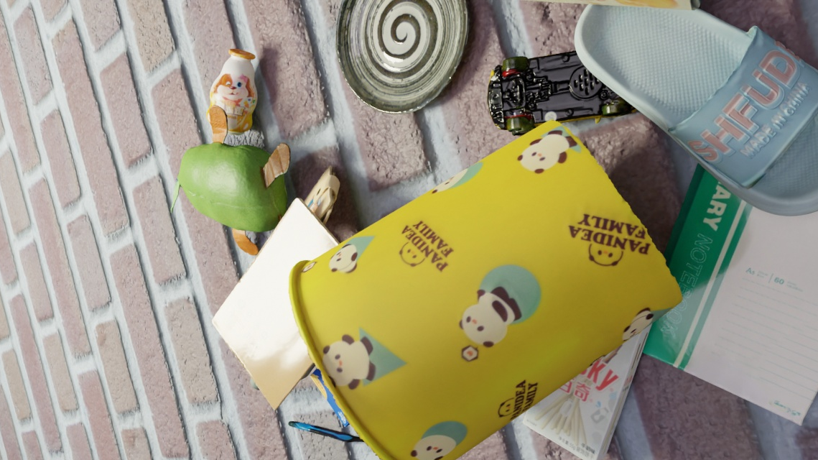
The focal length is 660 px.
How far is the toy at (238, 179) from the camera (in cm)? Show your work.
Edge pixels: (184, 153), (286, 210)
Physical span ~ 15.7 cm
Span in the image = sqrt((286 - 184)**2 + (210 - 153)**2) = 117 px
Depth = focal length * physical span / span in the image = 660 * 15.7 / 117 = 88.6 cm
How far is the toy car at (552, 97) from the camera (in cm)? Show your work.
Edge pixels: (493, 123), (627, 102)
Physical span ~ 12.5 cm
Span in the image = sqrt((627 - 493)**2 + (123 - 102)**2) = 136 px
Depth = focal length * physical span / span in the image = 660 * 12.5 / 136 = 60.7 cm
